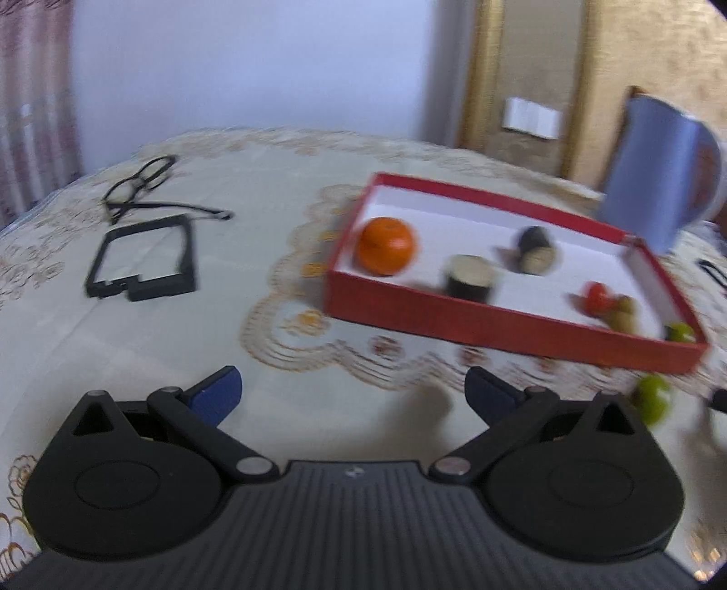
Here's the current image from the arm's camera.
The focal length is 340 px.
Please tell me the depth of the spot at pixel (319, 242) as seen from the camera.
10.6 inches
Between the spot at pixel (140, 321) and the spot at pixel (285, 189), which is nearer the lens?
the spot at pixel (140, 321)
Check whether the distance from the camera to the spot at pixel (216, 271) exceeds 18 inches.
no
I need to know: is the spot at pixel (72, 336) nearer the camera than the spot at pixel (380, 57) is?
yes
What's the length of the vector from the spot at pixel (72, 336) to the spot at pixel (216, 271)?
4.5 inches
